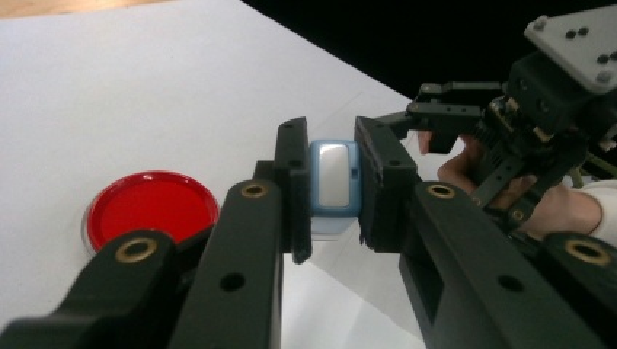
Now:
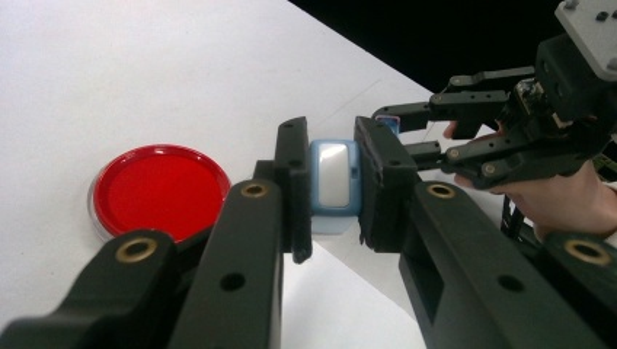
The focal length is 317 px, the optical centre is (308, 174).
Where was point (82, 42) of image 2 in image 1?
[71, 75]
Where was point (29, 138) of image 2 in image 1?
[24, 172]
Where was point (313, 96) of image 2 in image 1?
[297, 113]
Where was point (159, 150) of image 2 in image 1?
[148, 176]
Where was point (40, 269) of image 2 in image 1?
[37, 298]
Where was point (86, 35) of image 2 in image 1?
[75, 67]
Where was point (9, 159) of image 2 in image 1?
[5, 193]
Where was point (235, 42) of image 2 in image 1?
[219, 64]
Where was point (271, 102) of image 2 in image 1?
[256, 121]
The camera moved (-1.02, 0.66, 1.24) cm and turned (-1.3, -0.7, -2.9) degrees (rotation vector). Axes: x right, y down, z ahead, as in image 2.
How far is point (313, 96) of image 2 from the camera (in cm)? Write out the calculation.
Same point in image 1: (297, 113)
Lens distortion: small
With the camera's turn undone = (297, 113) rotated by (1.3, 0.7, 2.9) degrees = (304, 105)
Shift in x = 304 − 313 = -9 px, too small to triangulate
Estimated depth ≈ 34.1 cm
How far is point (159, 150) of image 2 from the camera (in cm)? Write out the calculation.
Same point in image 1: (148, 176)
Lens distortion: small
With the camera's turn undone = (148, 176) rotated by (1.3, 0.7, 2.9) degrees = (153, 161)
Shift in y = 161 − 150 = 11 px
Pixels from centre = 161 − 174 = -13 px
Depth = (focal length × move down − pixels from centre × move ahead) / shift = (317 × 0.66 − (-13) × 1.24) / 11 = (209.22 − (-16.12)) / 11 = 225.34 / 11 = 20.5 cm
